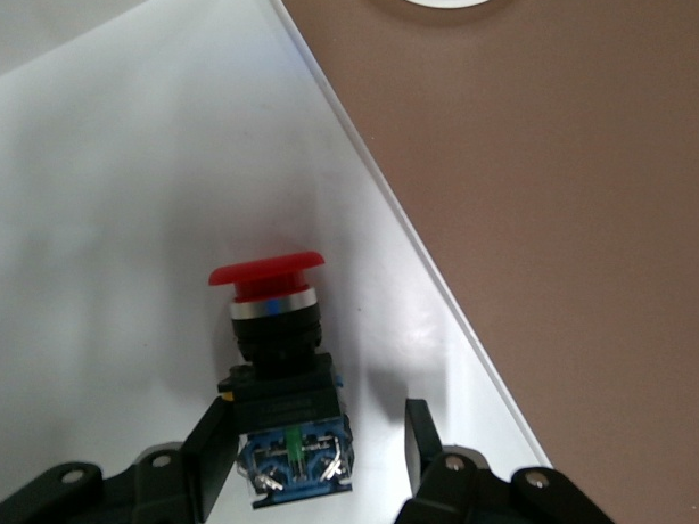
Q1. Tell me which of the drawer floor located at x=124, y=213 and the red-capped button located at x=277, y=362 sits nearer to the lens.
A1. The red-capped button is closest.

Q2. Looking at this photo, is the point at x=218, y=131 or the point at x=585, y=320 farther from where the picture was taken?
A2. Farther: the point at x=585, y=320

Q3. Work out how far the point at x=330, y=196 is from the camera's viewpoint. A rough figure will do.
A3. I'd estimate 168 millimeters.

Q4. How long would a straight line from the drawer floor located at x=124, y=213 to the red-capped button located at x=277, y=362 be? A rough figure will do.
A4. Straight line: 82 millimeters.

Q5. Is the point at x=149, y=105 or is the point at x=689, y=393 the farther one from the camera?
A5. The point at x=689, y=393 is the more distant one.

